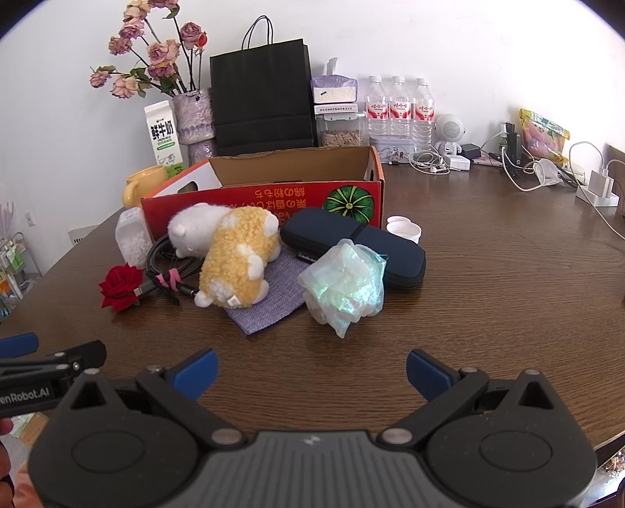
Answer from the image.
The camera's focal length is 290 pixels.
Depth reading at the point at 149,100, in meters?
About 0.694 m

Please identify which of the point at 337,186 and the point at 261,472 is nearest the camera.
The point at 261,472

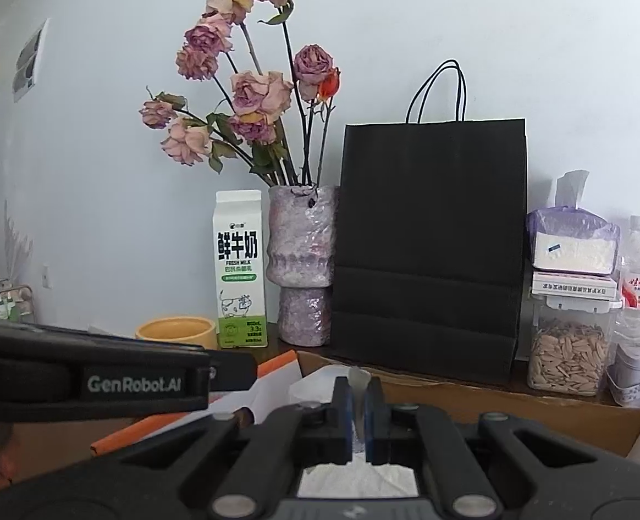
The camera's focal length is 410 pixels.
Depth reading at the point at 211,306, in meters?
About 0.863 m

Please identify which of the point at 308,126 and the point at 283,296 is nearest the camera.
The point at 308,126

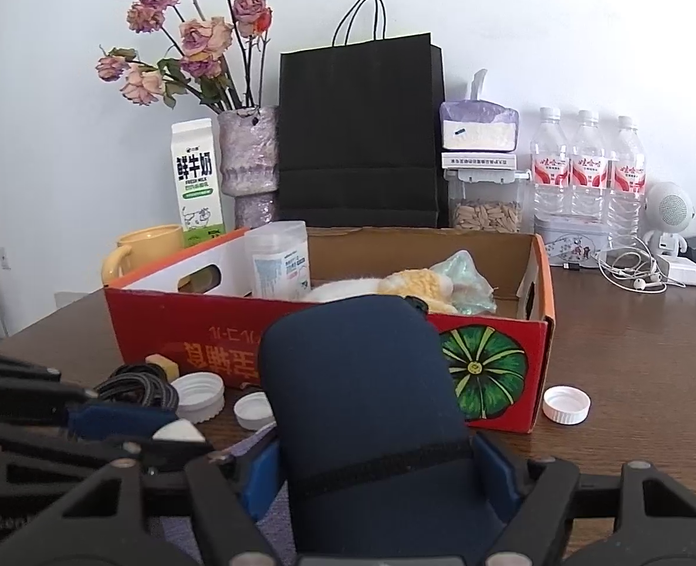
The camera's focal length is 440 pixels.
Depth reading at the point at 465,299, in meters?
About 0.346 m

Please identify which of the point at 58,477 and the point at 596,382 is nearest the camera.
The point at 58,477

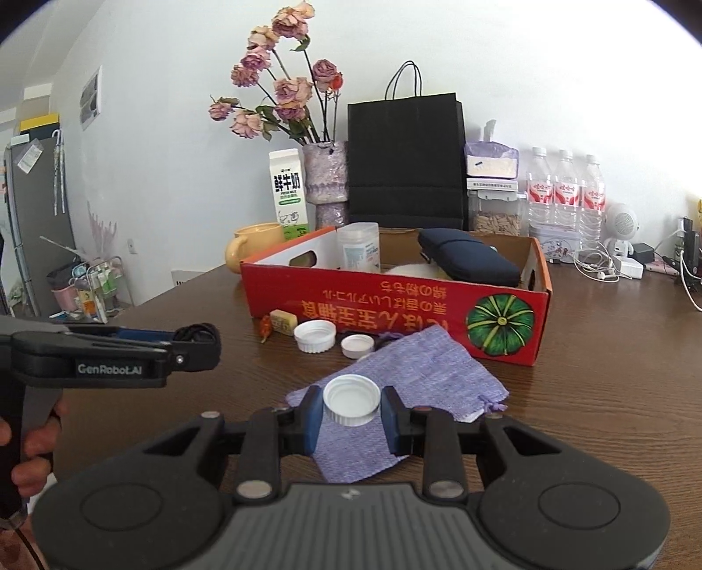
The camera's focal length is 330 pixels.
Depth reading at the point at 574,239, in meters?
About 0.509 m

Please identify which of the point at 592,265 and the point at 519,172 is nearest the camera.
The point at 592,265

